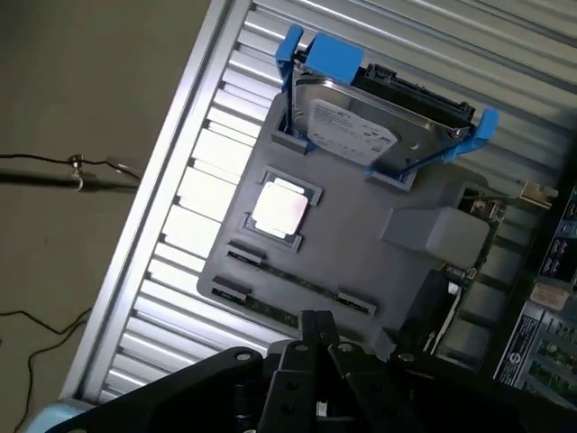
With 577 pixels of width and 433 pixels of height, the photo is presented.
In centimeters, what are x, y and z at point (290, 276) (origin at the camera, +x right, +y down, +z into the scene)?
(0.3, 5.3, 33.4)

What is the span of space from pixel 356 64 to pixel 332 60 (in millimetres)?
12

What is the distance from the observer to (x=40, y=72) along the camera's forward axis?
3.956 feet

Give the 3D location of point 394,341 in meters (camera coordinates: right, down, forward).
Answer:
(0.093, 0.105, 0.307)

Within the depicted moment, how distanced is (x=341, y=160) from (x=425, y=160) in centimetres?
10.5

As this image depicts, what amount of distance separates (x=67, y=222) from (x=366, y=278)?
48.11 inches

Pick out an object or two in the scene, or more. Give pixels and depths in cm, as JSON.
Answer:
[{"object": "ram", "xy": [267, 309], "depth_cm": 33.5}, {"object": "grey holder", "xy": [361, 244], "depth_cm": 33.3}]

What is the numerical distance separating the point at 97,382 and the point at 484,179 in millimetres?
426

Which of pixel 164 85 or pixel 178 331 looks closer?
pixel 178 331

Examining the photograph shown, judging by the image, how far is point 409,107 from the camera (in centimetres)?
18.4

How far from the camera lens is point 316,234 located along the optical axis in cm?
33.4

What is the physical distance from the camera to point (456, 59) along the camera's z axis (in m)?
0.335

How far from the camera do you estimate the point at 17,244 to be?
1.233m

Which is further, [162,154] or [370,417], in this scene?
[162,154]

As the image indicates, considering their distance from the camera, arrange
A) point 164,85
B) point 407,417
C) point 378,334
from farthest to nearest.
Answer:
point 164,85
point 378,334
point 407,417

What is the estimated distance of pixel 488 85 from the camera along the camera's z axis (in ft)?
1.098

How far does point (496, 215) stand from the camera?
0.840 ft

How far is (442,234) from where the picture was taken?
0.196 metres
